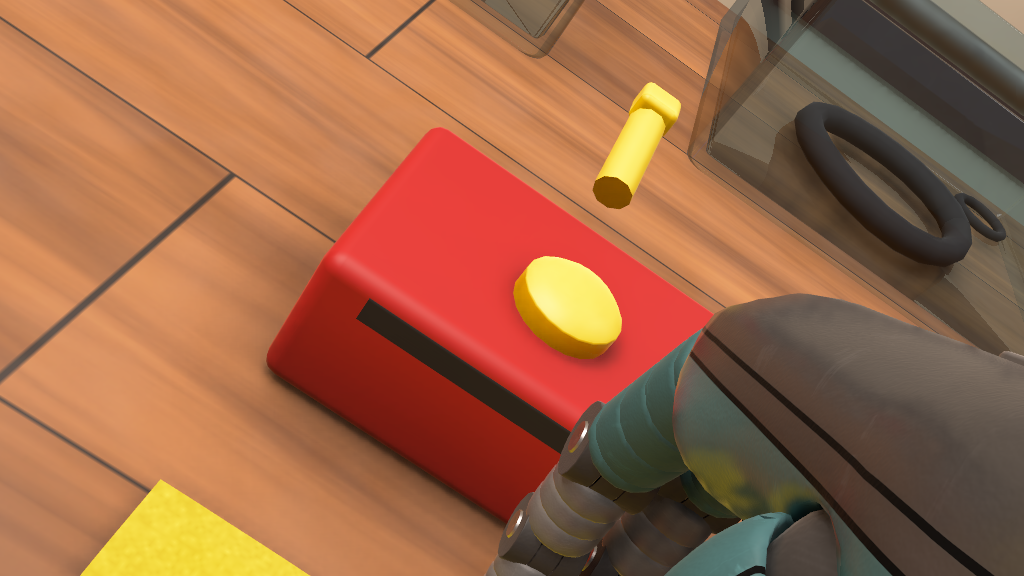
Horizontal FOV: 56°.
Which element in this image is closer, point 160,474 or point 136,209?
point 160,474

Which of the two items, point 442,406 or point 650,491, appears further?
point 442,406

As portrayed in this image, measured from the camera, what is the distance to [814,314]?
0.12 meters

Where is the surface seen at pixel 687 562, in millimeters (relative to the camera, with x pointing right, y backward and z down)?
(17, -94, 27)

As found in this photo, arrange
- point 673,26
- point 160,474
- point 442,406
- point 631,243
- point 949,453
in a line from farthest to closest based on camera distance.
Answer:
point 673,26 → point 631,243 → point 442,406 → point 160,474 → point 949,453

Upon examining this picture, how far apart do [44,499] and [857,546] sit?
21.5 centimetres

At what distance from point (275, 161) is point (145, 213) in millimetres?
66

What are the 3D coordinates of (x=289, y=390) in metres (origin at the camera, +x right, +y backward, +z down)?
(-0.069, -0.299, 0.032)

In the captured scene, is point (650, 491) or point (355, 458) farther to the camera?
point (355, 458)

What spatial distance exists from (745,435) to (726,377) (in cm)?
1.2

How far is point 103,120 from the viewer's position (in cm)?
33.5

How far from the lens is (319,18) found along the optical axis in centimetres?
46.0

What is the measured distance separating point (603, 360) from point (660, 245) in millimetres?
199

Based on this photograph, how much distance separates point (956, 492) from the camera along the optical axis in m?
0.07

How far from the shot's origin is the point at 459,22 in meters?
0.54

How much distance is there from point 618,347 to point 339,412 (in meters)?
0.09

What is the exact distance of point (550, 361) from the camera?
0.938 feet

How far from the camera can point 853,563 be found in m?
0.08

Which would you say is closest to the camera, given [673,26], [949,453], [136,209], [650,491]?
[949,453]

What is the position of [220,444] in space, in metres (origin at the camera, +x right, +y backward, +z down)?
(-0.083, -0.273, 0.044)

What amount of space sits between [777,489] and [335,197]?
0.30 metres

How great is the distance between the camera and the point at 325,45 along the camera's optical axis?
17.56 inches

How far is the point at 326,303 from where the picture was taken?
275 mm
